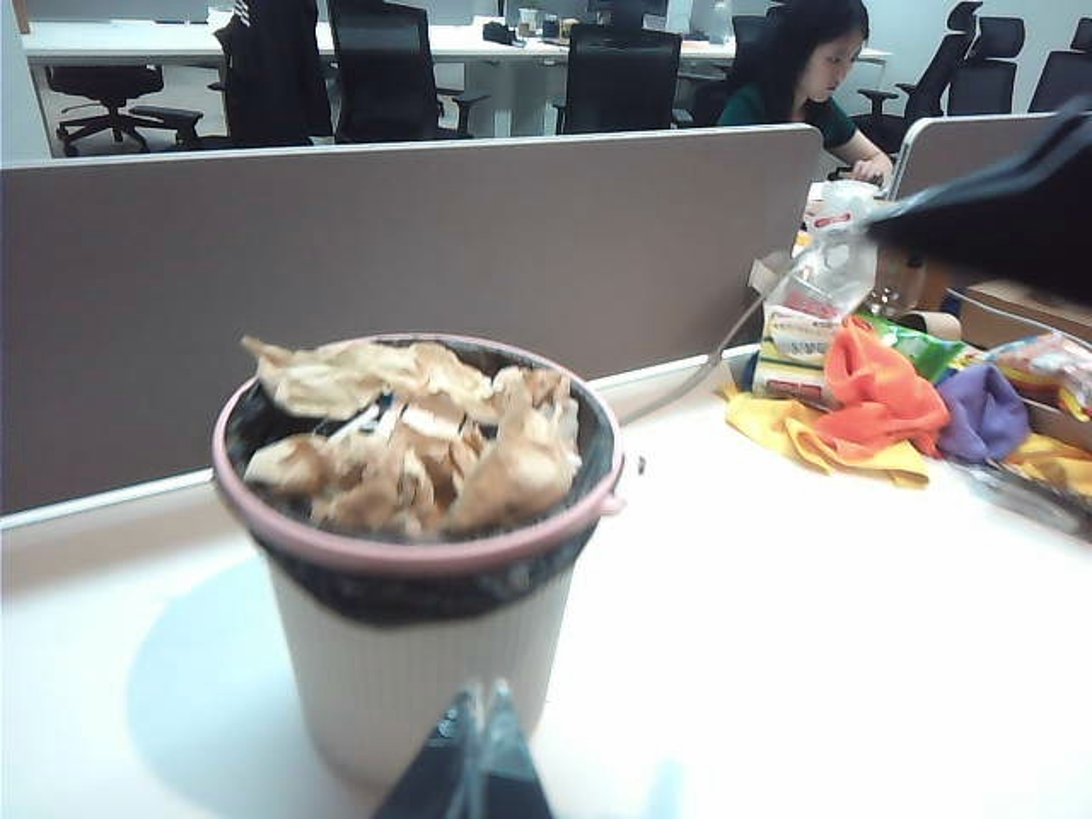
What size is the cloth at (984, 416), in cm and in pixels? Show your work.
True size ≈ 12.5 cm
Edges: (984, 365), (984, 461)
Size in the image = 461 - 365 = 96 px
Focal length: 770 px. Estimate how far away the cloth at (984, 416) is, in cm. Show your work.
Depth = focal length × true size / size in the image = 770 × 12.5 / 96 = 100.3 cm
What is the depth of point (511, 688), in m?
0.515
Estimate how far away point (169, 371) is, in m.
0.733
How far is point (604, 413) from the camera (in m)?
0.521
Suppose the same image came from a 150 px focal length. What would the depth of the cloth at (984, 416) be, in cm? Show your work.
Depth = focal length × true size / size in the image = 150 × 12.5 / 96 = 19.5 cm
